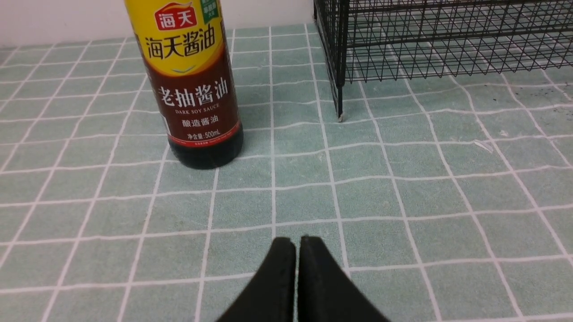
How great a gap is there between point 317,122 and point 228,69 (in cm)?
11.9

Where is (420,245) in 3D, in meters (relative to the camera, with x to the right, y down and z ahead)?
(0.092, 0.056, 0.283)

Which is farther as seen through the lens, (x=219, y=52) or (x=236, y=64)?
(x=236, y=64)

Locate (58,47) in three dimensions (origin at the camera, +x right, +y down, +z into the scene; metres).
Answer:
(-0.311, -0.161, 0.549)

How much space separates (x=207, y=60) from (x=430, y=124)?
225 mm

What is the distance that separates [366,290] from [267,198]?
4.17 inches

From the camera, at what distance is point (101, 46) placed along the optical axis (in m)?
0.545

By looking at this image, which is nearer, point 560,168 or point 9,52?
point 560,168

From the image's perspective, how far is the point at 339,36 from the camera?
34.2 centimetres

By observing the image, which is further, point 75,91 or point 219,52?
point 75,91

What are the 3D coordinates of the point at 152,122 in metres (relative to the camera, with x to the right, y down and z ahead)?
(-0.137, -0.044, 0.407)

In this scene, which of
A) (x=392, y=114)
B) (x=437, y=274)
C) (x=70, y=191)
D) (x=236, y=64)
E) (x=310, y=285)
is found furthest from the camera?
(x=236, y=64)

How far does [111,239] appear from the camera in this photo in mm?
293

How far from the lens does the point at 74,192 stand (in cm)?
33.1

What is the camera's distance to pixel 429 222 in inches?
11.79

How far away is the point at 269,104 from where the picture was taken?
0.426m

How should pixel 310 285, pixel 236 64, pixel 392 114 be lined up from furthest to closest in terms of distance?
pixel 236 64
pixel 392 114
pixel 310 285

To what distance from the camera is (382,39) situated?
0.534 metres

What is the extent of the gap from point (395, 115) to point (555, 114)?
15.6cm

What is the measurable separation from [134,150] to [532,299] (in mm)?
330

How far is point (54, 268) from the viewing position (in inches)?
10.84

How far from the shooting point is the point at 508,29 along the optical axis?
54.2 centimetres

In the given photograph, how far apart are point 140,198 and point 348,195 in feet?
0.546
